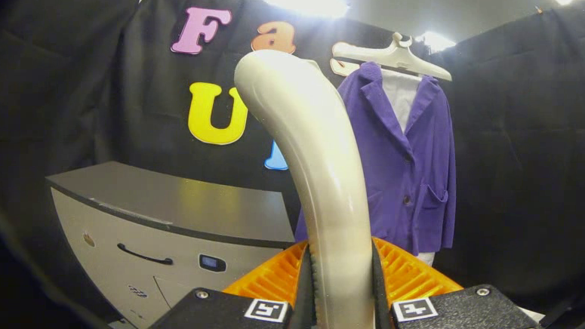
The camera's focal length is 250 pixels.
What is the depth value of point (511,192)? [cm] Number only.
62.1
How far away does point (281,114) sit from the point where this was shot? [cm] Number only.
12.4
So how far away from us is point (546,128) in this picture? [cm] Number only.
48.4
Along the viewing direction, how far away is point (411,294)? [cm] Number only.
8.0
